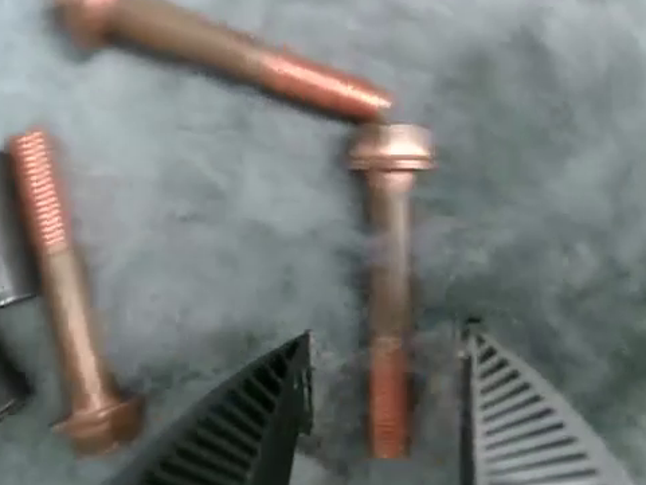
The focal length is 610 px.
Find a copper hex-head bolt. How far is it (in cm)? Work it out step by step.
Position in the image: (388, 151)
Endpoints: (392, 125), (392, 457)
Span in the image = 457 - 125 = 332 px
Actual span ≈ 7.3 cm
Distance from the camera = focal length * actual span / span in the image = 610 * 7.3 / 332 = 13.4 cm
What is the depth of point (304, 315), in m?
0.140
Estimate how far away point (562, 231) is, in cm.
13.5
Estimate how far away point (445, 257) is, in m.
0.137
